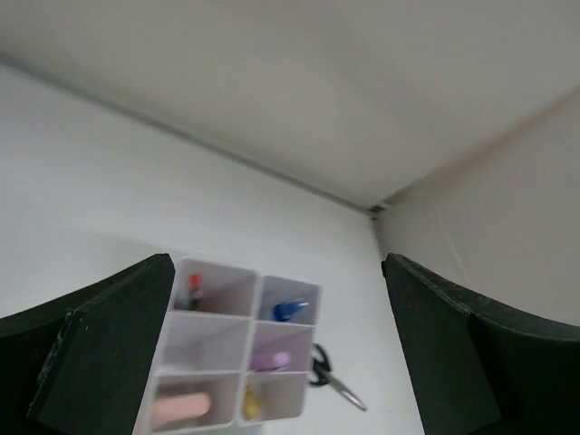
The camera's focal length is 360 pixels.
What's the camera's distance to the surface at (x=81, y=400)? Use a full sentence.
By my estimate, the surface at (x=81, y=400) is 3.4 inches from the camera.

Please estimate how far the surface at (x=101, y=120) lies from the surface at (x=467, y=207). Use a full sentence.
The surface at (x=101, y=120) and the surface at (x=467, y=207) sit about 29.4 inches from each other.

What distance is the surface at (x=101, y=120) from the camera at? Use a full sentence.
The distance from the camera to the surface at (x=101, y=120) comes out to 19.8 inches.

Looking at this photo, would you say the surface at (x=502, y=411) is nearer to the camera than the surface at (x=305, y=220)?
Yes

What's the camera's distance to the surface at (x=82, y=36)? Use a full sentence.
The distance from the camera to the surface at (x=82, y=36) comes out to 17.5 inches.

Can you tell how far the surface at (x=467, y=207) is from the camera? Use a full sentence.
From where the picture was taken, the surface at (x=467, y=207) is about 31.8 inches away.

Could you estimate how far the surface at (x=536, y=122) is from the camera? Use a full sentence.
The surface at (x=536, y=122) appears at a camera distance of 28.6 inches.

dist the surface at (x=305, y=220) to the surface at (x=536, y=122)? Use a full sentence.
The straight-line distance between the surface at (x=305, y=220) and the surface at (x=536, y=122) is 20.4 inches.

